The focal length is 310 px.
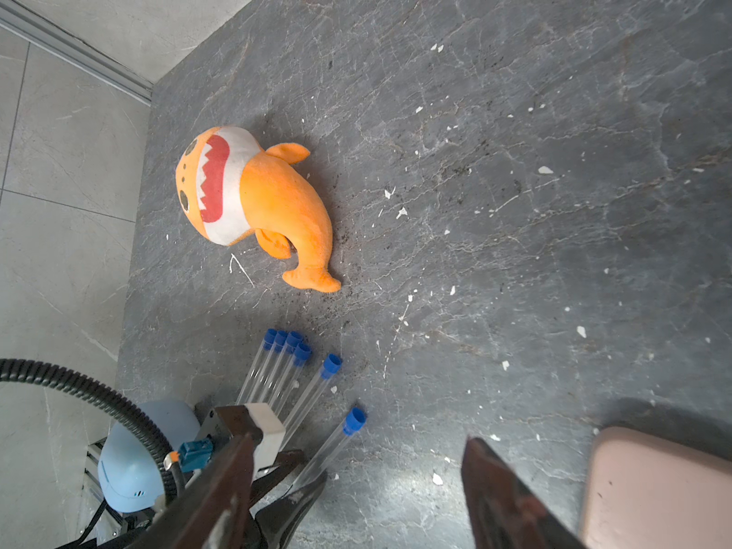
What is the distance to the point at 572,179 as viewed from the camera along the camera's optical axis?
208mm

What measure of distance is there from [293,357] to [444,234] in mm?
190

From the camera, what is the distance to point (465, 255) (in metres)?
0.241

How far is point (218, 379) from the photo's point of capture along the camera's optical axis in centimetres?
39.9

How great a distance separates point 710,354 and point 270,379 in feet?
1.127

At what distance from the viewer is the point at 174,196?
531mm

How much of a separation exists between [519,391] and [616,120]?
0.575 ft

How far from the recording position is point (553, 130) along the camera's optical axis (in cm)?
21.8

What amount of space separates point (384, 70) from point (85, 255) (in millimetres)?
663

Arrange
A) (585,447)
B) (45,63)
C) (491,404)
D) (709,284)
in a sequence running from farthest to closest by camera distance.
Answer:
(45,63) > (491,404) > (585,447) > (709,284)

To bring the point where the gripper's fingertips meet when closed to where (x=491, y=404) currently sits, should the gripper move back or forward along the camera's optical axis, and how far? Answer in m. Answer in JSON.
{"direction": "forward", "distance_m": 0.124}

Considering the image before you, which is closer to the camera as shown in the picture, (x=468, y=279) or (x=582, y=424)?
(x=582, y=424)

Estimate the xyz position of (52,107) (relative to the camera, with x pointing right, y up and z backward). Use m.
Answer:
(-0.594, 0.295, -0.569)

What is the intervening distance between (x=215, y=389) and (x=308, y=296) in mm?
194

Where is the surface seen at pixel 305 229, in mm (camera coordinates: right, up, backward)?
(-58, 39, -290)

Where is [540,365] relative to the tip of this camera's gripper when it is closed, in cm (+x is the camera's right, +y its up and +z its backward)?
(11.7, -0.6, -11.0)

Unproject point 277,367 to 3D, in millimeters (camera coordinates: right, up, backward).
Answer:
(-97, -94, -333)

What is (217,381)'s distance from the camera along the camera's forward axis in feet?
1.312

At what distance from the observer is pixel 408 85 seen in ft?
0.948

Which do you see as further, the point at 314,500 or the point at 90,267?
the point at 90,267

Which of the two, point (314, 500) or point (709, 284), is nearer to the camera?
point (709, 284)

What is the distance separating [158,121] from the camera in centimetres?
61.6

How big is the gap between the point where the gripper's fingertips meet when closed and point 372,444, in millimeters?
192

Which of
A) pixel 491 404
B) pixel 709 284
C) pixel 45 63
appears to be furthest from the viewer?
pixel 45 63

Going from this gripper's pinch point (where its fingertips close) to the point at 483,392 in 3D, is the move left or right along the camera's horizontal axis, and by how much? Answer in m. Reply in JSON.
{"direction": "right", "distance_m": 0.086}

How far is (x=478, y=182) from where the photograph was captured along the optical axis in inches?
9.54

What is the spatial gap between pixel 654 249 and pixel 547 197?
0.212ft
